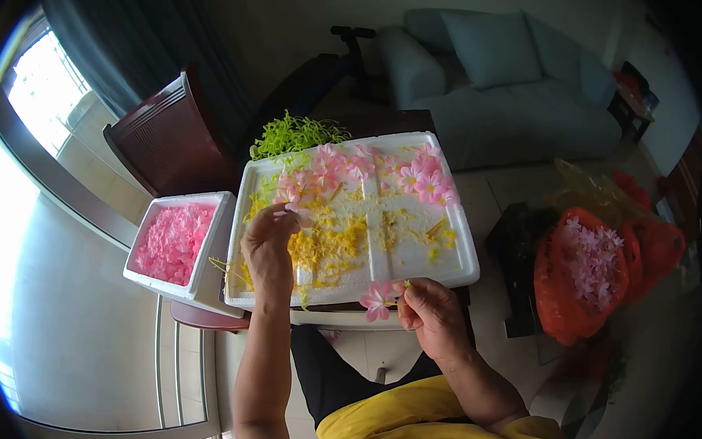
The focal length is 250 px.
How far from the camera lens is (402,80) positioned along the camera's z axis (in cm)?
113.3

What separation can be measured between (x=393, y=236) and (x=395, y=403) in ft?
0.966

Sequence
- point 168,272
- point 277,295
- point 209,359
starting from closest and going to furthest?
point 277,295 → point 168,272 → point 209,359

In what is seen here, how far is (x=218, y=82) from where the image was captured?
101.5cm

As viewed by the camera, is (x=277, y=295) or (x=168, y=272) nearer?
(x=277, y=295)

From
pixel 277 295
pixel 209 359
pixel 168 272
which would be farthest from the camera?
pixel 209 359

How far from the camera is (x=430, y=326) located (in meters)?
0.243

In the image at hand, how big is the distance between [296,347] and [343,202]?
41.7cm

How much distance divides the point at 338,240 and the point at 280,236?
0.128 meters

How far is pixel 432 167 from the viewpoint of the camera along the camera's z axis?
1.328ft

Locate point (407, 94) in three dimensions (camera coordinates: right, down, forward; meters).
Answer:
(0.295, -0.652, 1.136)

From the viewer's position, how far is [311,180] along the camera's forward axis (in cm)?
44.2

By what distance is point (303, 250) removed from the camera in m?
0.383

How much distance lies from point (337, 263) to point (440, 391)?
12.71 inches

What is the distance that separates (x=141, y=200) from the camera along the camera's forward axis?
176.4cm

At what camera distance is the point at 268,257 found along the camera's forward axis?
0.846ft

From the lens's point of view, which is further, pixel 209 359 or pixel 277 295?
pixel 209 359

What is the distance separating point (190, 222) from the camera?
0.590m

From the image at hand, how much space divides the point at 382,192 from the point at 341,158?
10.0 centimetres

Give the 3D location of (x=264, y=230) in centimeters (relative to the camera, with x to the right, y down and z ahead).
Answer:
(-10.1, 1.2, 27.5)

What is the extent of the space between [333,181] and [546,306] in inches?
24.00

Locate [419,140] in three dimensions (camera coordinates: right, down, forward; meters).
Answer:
(0.137, -0.157, 0.461)
